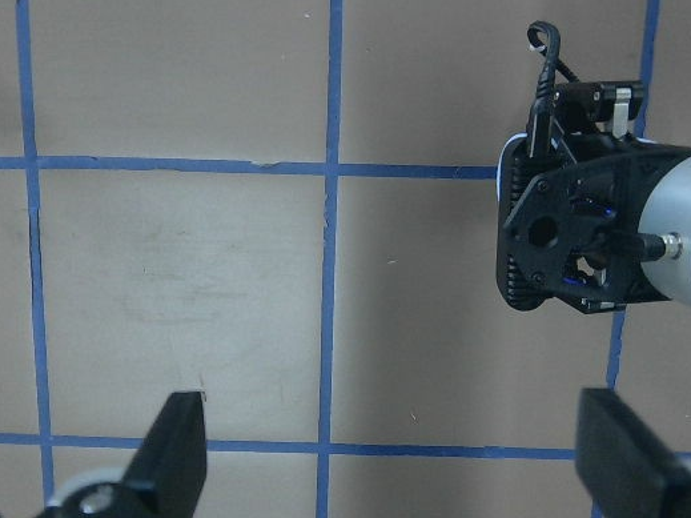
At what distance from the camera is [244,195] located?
1.616 ft

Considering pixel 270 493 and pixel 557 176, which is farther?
pixel 270 493

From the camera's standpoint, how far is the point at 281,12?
0.47 meters

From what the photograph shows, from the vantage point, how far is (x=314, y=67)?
47.4 centimetres

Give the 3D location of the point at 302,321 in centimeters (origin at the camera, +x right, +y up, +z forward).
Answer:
(-3.5, -5.1, 51.1)

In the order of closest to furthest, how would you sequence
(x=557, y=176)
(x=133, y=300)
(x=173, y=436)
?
(x=173, y=436)
(x=557, y=176)
(x=133, y=300)

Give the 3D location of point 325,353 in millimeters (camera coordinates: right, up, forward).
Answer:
(-16, -78, 515)

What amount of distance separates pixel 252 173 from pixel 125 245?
11.8 centimetres

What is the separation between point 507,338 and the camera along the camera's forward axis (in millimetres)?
512

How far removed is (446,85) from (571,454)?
1.066 feet

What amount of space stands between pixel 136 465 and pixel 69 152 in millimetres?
433

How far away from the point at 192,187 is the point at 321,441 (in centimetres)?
23.7

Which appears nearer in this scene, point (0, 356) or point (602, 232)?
point (602, 232)

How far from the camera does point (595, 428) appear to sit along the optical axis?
0.13 meters

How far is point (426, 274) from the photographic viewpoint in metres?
0.50

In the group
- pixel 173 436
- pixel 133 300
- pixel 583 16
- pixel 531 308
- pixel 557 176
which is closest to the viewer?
pixel 173 436

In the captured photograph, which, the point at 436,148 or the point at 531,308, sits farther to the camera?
the point at 436,148

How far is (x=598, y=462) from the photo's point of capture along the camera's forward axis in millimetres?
132

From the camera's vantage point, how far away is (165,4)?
1.531 feet

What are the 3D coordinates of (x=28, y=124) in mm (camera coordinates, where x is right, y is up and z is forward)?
(-247, 105, 484)

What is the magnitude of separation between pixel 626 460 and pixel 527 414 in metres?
0.43

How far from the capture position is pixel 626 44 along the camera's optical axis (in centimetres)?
47.0

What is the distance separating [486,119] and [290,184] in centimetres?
16.0
